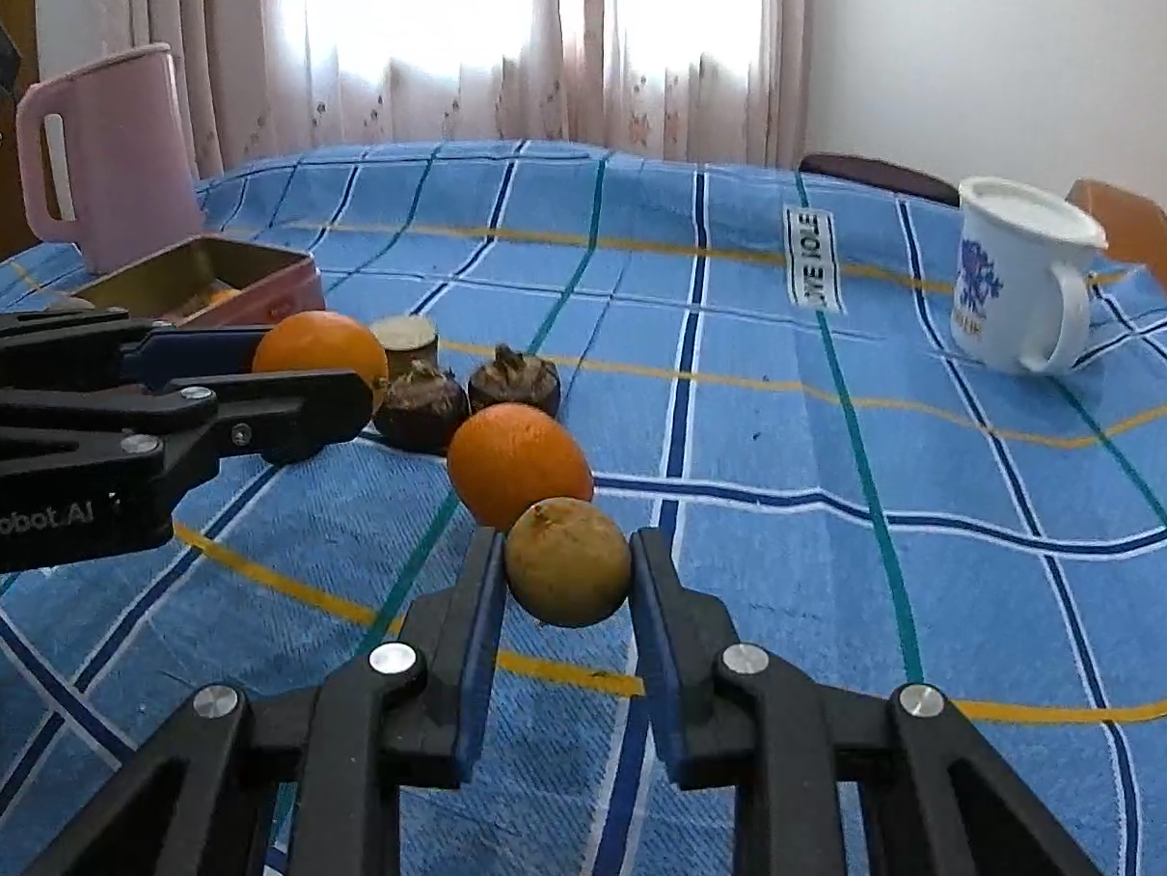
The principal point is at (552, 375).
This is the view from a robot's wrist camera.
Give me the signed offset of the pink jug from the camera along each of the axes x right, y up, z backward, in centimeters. (-43.1, 22.2, -40.3)
